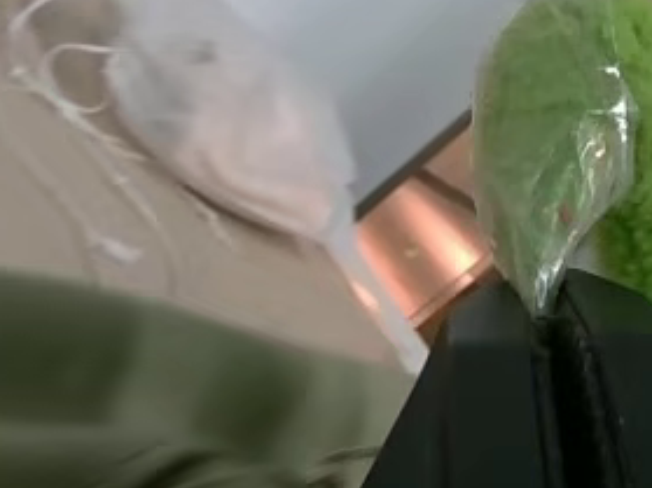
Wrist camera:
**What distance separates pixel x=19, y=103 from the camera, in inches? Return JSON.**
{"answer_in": 21.0}

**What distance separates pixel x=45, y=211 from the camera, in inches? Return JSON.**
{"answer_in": 18.6}

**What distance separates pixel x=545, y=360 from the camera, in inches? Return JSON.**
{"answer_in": 3.1}

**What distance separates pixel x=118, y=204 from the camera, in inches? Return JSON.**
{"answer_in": 21.3}

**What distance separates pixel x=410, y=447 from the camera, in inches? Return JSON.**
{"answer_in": 2.7}

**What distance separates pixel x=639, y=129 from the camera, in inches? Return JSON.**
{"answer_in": 4.0}

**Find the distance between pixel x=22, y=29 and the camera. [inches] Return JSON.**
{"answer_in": 23.4}

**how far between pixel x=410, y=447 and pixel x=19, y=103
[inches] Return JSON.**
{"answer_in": 19.8}

